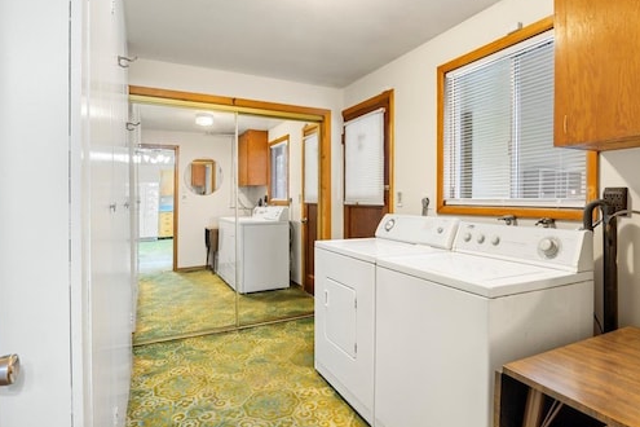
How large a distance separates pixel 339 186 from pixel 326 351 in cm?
189

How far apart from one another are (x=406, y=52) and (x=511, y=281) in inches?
87.8

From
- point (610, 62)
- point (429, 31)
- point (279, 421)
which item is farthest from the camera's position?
point (429, 31)

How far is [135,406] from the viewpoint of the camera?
86.5 inches

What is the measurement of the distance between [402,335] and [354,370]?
1.80ft

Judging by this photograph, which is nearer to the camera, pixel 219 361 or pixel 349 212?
pixel 219 361

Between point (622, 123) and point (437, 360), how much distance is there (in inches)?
44.6

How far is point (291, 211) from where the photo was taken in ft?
13.8

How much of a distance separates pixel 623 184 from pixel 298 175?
3178 millimetres

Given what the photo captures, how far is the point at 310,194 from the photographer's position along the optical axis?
13.5 feet

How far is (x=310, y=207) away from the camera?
4.17m

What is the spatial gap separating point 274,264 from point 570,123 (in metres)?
3.39

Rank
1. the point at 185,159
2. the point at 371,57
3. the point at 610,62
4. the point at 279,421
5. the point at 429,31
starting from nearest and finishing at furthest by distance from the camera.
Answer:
the point at 610,62, the point at 279,421, the point at 429,31, the point at 371,57, the point at 185,159

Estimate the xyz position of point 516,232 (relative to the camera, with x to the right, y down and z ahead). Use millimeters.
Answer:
(1025, 95, 1765)

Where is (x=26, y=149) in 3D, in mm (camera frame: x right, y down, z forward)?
(-635, -142, 787)

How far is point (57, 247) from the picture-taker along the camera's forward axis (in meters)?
0.83

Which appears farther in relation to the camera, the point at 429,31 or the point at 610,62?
the point at 429,31

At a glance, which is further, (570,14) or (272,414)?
(272,414)

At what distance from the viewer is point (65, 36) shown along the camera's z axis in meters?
0.81

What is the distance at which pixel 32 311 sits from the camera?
0.81 m

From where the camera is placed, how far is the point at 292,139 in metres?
4.17

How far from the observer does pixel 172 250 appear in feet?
12.2

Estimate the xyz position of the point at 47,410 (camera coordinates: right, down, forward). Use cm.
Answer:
(-61, 44, 84)
